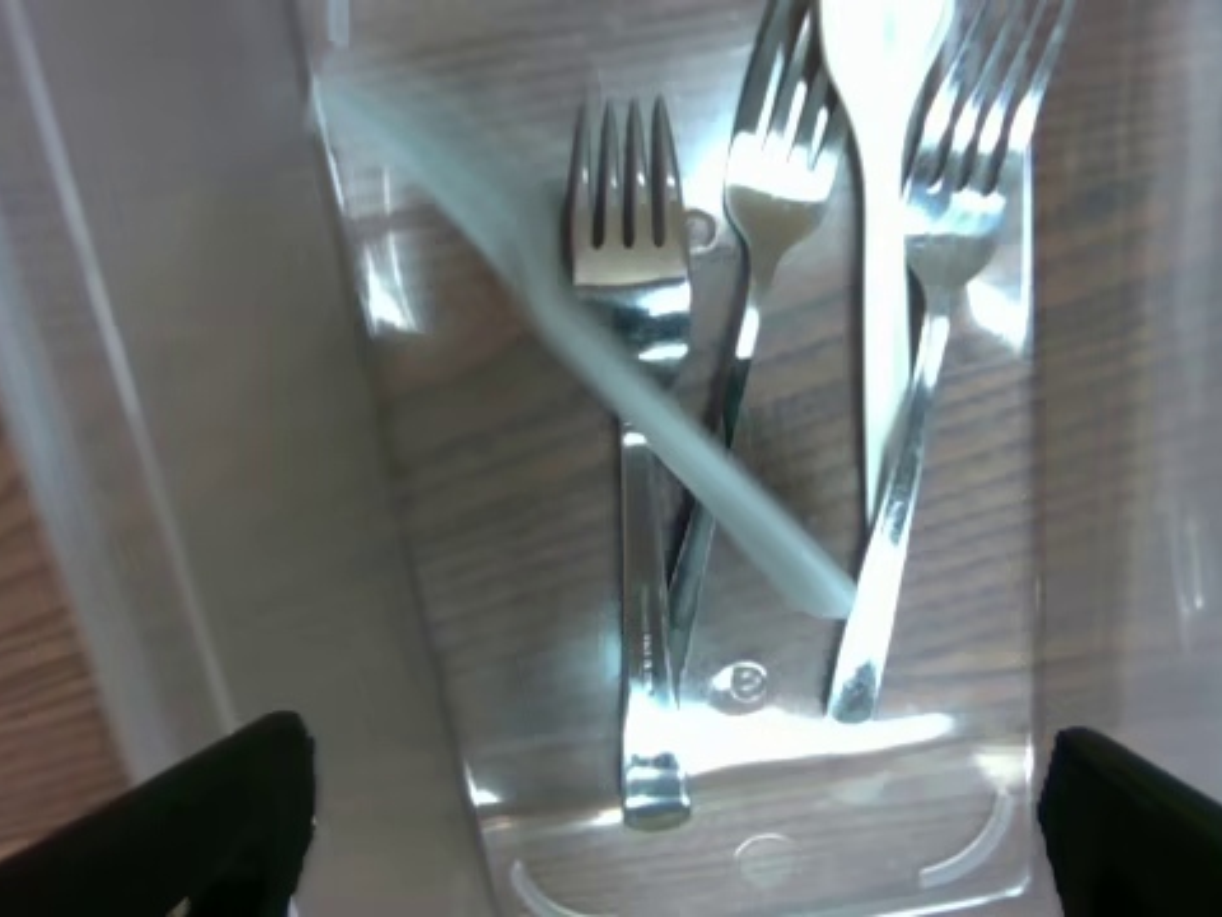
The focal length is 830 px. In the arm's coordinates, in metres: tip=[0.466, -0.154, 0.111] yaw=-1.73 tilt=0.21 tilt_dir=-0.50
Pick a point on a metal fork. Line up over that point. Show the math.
Metal fork: at (966, 177)
Going straight down, the gripper lands at: (647, 477)
Offset right in the picture ~ 0.075 m
Offset up in the picture ~ 0.074 m
Picture right, in the arm's axes = (cos(yaw), sin(yaw)) = (cos(-1.73), sin(-1.73)) = (-0.159, -0.987)
Picture up, in the arm's axes = (-sin(yaw), cos(yaw)) = (0.987, -0.159)
Move = offset right * picture right + offset up * picture up = 0.075 * (-0.159, -0.987) + 0.074 * (0.987, -0.159) = (0.061, -0.086) m
Target = tip + move = (0.466, -0.154) + (0.061, -0.086) = (0.527, -0.240) m
Distance to move = sqrt(0.061**2 + (-0.086)**2) = 0.105 m
Lined up before the move (within 0.02 m)? 0.105 >= 0.02, so no
